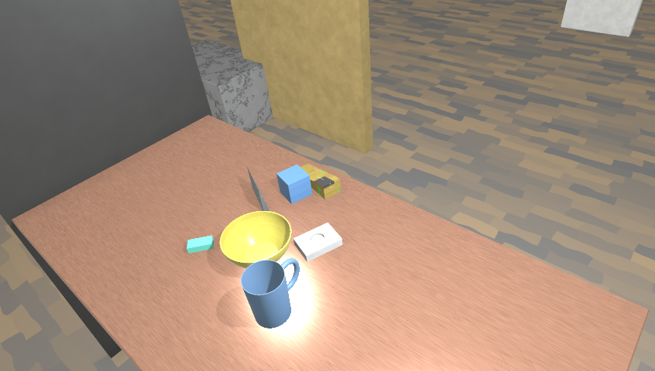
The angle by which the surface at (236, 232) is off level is 63 deg.
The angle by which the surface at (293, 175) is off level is 0 deg.
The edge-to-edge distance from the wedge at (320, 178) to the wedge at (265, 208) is 3.8 inches.
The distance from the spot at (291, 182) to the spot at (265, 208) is 3.2 inches.
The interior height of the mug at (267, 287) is 3.6 inches.
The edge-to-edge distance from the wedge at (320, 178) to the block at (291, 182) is 0.4 inches.
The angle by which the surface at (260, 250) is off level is 0 deg.
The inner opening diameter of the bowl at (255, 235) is 5.2 inches.
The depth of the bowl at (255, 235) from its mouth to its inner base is 2.1 inches.
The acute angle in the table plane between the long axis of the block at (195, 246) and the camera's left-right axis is 10 deg.
